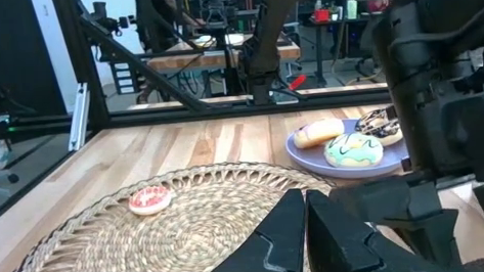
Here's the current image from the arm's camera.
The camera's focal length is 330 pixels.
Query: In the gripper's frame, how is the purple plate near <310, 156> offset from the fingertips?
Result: 3.7 cm right, then 12.9 cm down, then 38.2 cm forward
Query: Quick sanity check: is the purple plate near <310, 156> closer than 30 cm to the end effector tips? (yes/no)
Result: No
